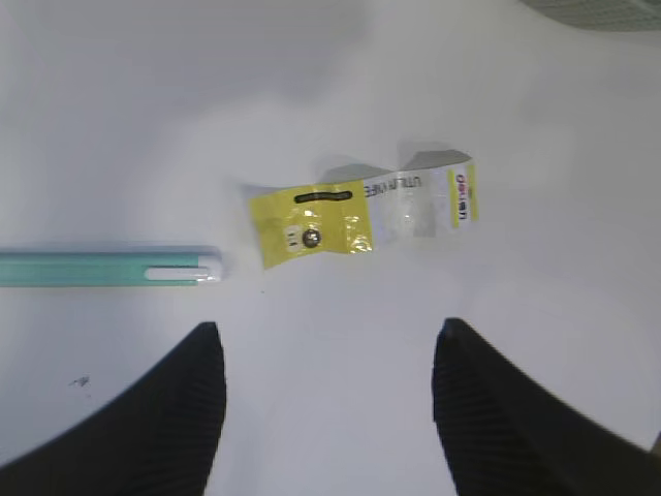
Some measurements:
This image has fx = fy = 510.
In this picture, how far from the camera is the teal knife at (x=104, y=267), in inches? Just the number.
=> 10
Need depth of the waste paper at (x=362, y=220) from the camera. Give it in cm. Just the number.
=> 27
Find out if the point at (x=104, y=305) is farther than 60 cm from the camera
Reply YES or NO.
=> NO
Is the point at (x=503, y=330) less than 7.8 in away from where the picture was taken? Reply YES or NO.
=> NO
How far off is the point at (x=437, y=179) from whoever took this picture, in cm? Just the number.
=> 28
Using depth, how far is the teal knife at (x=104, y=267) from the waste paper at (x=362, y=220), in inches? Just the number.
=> 5
